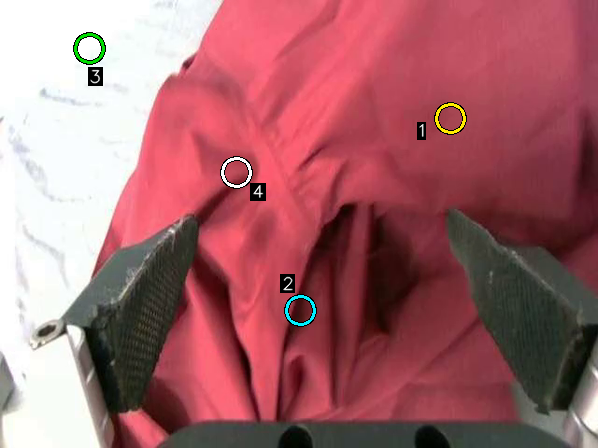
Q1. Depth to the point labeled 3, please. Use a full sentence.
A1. Seen from the camera, the point labeled 3 lies at a depth of 41.0 centimeters.

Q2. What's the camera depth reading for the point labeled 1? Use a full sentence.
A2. Along the camera's viewing axis, the point labeled 1 is 13.0 centimeters out.

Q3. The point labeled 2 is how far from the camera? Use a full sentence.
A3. The distance from the camera to the point labeled 2 comes out to 14.4 centimeters.

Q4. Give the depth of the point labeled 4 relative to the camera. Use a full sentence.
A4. The camera sees the point labeled 4 at a depth of 16.0 centimeters.

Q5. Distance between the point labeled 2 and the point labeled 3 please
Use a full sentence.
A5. As the crow flies, the point labeled 2 to the point labeled 3 is 44.3 centimeters.

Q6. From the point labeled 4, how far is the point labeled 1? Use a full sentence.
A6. The 3D distance between the point labeled 4 and the point labeled 1 comes to 10.3 centimeters.

